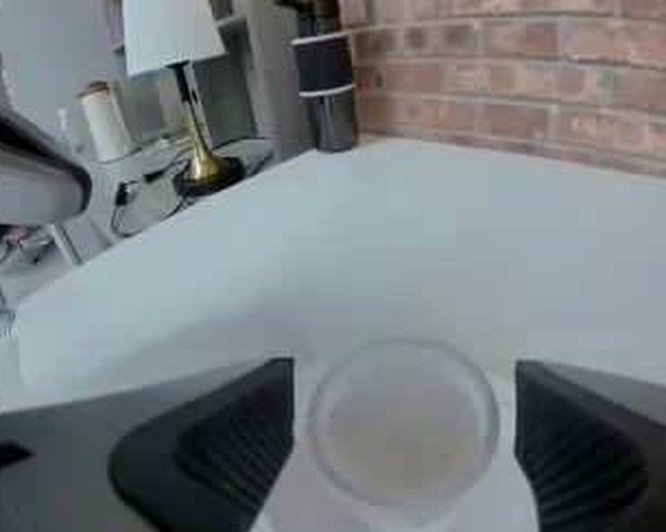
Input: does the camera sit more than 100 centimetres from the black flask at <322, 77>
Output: no
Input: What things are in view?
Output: Lamp, dark cylindrical container, round translucent object, white table, cables, brick wall, gripper jaws
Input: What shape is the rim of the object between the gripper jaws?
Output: Its rim is round.
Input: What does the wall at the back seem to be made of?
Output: Reddish brick
